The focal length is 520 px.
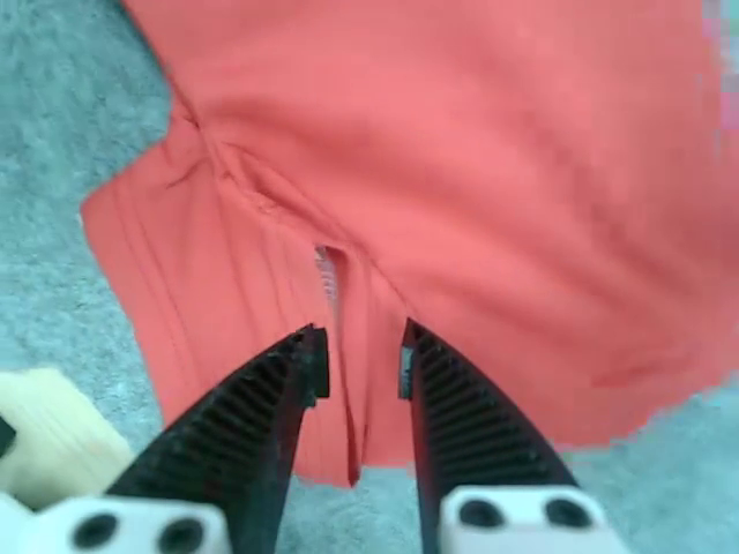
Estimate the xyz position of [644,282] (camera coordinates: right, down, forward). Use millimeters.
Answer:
(99, 4, 185)

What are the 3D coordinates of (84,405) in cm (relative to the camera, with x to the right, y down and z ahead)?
(-10.2, 5.0, 19.3)

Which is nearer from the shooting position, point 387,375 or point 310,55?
point 310,55

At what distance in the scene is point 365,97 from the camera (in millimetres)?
154

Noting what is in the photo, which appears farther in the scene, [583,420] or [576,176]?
[583,420]

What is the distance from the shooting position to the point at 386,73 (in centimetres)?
15.3

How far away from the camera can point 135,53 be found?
0.486 feet

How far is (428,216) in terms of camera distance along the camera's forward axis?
0.561 ft

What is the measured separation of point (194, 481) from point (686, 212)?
17.1 cm

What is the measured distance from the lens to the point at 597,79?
156mm

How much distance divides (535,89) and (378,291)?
78 millimetres

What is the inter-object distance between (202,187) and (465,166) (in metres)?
0.08

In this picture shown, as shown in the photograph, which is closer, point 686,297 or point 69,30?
point 69,30

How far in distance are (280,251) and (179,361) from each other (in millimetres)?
59

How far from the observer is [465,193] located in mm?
167

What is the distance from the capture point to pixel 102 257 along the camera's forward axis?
0.17m

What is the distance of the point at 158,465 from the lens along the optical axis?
85 millimetres

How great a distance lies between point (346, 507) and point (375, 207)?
0.425ft

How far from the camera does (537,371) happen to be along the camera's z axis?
7.71 inches

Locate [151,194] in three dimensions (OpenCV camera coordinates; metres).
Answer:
(-0.066, -0.023, 0.163)
